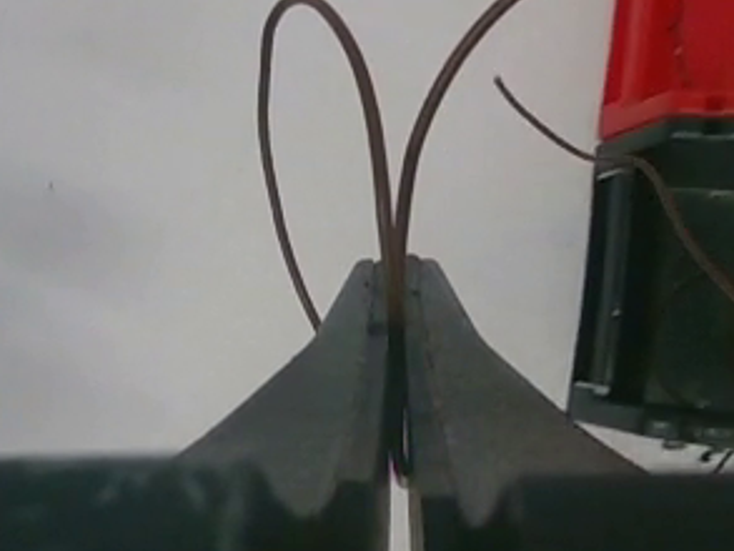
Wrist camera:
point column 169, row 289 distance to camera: 54.8 cm
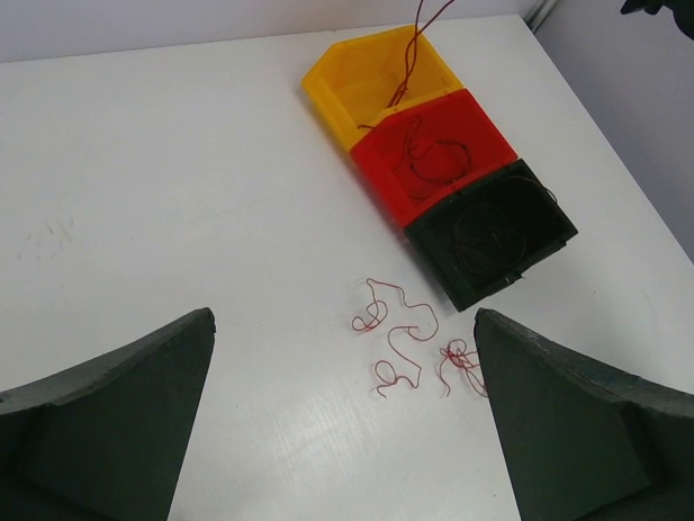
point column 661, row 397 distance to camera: 7.4 cm
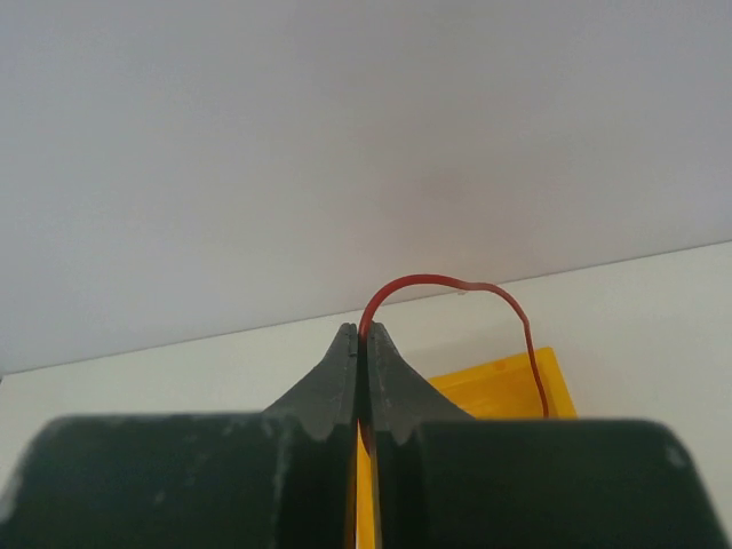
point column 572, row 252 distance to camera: 35.6 cm
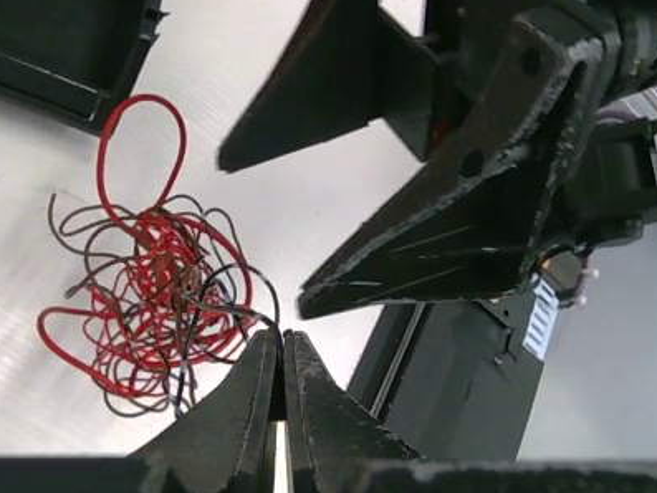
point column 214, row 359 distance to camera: 39.6 cm
